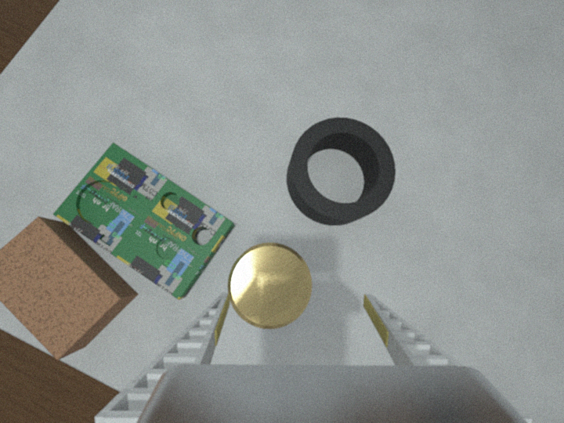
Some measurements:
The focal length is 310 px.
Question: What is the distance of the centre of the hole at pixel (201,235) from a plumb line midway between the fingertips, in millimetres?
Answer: approx. 89 millimeters

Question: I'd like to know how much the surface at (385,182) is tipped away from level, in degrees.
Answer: approx. 0°

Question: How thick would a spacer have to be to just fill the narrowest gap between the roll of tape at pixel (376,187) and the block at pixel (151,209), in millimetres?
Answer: approx. 71 millimeters

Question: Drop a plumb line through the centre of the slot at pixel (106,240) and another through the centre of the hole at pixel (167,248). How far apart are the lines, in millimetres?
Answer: approx. 60 millimeters

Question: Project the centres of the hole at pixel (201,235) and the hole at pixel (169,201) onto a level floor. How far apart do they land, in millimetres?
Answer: approx. 48 millimeters

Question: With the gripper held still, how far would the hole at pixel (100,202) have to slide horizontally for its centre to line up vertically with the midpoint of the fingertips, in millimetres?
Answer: approx. 194 millimeters

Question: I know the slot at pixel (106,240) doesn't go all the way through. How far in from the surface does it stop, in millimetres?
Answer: approx. 5 millimeters

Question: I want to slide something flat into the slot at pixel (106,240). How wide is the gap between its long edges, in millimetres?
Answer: approx. 6 millimeters

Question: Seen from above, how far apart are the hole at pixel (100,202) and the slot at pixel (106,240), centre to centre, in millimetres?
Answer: approx. 39 millimeters

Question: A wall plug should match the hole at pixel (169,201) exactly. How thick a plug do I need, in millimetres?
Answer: approx. 19 millimeters

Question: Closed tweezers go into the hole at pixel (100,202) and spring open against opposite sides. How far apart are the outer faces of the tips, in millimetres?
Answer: approx. 46 millimeters

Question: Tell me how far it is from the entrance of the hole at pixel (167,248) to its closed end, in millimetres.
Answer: approx. 4 millimeters

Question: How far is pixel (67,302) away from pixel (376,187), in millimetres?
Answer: approx. 312 millimeters

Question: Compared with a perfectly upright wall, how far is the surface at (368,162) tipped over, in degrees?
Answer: approx. 0°

